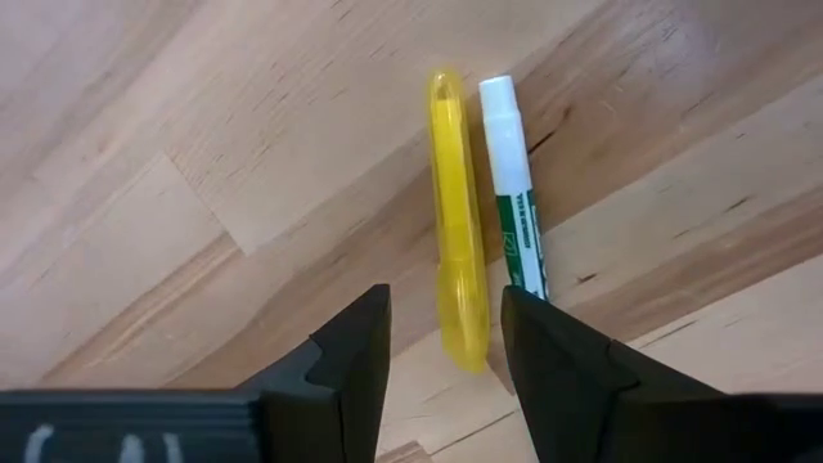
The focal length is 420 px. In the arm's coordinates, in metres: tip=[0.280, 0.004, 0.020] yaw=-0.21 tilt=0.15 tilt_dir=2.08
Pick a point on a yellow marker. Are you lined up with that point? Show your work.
Yellow marker: pixel (459, 232)
Spot straight below the gripper: (453, 291)
Error right in the picture ≈ 0.001 m
Error up in the picture ≈ 0.018 m
Picture right, in the arm's axes = (cos(yaw), sin(yaw)) = (cos(-0.21), sin(-0.21)) = (0.978, -0.208)
Picture up, in the arm's axes = (-sin(yaw), cos(yaw)) = (0.208, 0.978)
Move = error right × picture right + error up × picture up = 0.001 × (0.978, -0.208) + 0.018 × (0.208, 0.978) = (0.005, 0.017) m
Goal = tip + move = (0.280, 0.004) + (0.005, 0.017) = (0.285, 0.021) m
Distance to move = √(0.005² + 0.017²) = 0.018 m
Lined up (within 0.02 m)? 0.018 < 0.02, so yes
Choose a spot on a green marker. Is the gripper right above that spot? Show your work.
Green marker: pixel (515, 207)
Spot straight below the gripper: (453, 291)
Error right in the picture ≈ 0.016 m
Error up in the picture ≈ 0.025 m
Picture right, in the arm's axes = (cos(yaw), sin(yaw)) = (cos(-0.21), sin(-0.21)) = (0.978, -0.208)
Picture up, in the arm's axes = (-sin(yaw), cos(yaw)) = (0.208, 0.978)
Move = error right × picture right + error up × picture up = 0.016 × (0.978, -0.208) + 0.025 × (0.208, 0.978) = (0.021, 0.021) m
Goal = tip + move = (0.280, 0.004) + (0.021, 0.021) = (0.301, 0.025) m
Distance to move = √(0.021² + 0.021²) = 0.030 m
Lined up (within 0.02 m)? 0.030 ≥ 0.02, so no
